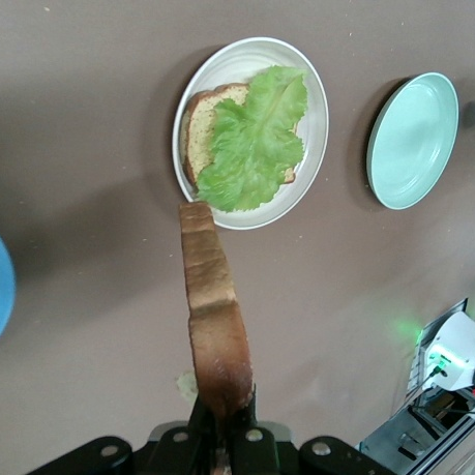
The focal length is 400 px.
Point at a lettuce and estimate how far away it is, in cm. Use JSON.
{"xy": [256, 145], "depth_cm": 40.3}
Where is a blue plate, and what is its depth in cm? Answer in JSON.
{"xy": [412, 137], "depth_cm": 60.1}
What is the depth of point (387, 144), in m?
0.573
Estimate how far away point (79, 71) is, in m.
0.324
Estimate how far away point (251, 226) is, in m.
0.465
